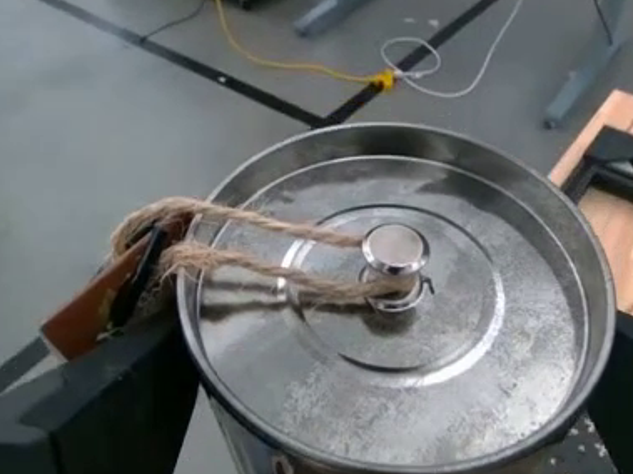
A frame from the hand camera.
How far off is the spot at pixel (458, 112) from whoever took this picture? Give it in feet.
About 6.8ft.
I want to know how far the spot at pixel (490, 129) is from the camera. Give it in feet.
About 6.5ft.
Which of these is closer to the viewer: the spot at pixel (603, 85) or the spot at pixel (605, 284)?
The spot at pixel (605, 284).
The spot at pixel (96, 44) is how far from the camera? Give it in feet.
About 8.4ft.
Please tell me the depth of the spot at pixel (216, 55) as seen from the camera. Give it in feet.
About 8.0ft.
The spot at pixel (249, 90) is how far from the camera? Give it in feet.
About 7.3ft.
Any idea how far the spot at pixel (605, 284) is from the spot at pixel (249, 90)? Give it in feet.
About 7.4ft.
